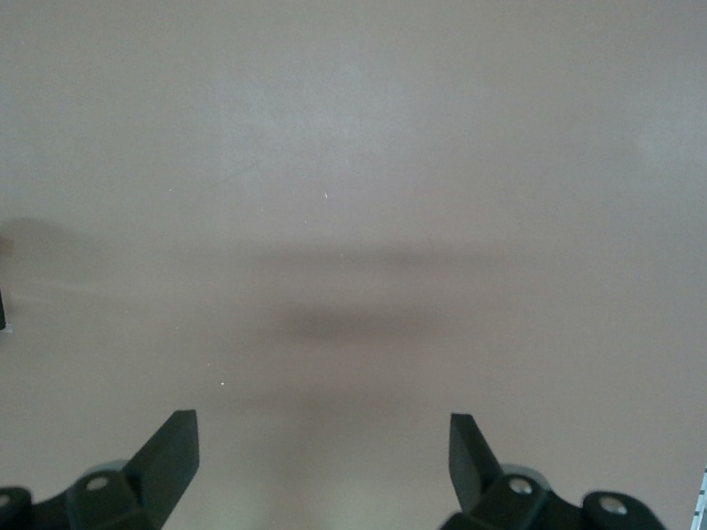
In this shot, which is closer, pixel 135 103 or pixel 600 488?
pixel 135 103

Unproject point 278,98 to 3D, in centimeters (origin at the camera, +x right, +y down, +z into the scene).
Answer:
(-9.5, -20.6, 52.3)

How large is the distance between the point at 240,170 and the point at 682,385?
2.312 ft

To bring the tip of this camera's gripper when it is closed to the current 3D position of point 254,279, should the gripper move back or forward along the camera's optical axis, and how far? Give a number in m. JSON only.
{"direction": "forward", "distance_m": 0.404}

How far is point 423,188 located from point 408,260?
0.316 feet

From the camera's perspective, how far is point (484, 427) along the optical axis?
24.80 inches

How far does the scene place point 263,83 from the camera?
518 millimetres

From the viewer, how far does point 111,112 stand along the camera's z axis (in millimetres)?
516

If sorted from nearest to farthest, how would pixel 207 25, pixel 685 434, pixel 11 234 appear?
pixel 207 25, pixel 11 234, pixel 685 434

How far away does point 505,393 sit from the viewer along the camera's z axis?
620 mm

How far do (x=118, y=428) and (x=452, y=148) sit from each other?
1.970 ft

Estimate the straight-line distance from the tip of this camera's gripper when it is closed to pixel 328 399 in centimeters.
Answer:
46.3

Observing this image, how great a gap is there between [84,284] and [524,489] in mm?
606

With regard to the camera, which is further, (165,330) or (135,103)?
(165,330)

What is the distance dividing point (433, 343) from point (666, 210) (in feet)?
1.193

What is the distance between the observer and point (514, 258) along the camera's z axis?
0.579m

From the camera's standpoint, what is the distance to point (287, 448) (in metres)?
0.621

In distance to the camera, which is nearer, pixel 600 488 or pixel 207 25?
pixel 207 25

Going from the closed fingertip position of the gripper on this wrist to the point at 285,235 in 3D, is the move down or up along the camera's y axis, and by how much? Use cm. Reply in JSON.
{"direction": "up", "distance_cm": 10.0}

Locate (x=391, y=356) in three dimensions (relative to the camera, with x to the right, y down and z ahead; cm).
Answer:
(4.9, 12.5, 59.9)

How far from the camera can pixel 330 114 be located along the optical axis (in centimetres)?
52.9

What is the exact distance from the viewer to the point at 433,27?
51.3cm

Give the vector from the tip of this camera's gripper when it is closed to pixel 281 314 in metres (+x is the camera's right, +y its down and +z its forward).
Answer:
(-0.091, 0.004, 0.415)

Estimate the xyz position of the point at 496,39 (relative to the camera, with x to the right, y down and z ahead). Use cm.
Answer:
(17.2, -27.9, 52.0)

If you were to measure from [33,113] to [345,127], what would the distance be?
0.377m

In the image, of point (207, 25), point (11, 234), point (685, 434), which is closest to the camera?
point (207, 25)

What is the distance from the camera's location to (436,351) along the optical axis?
1.973ft
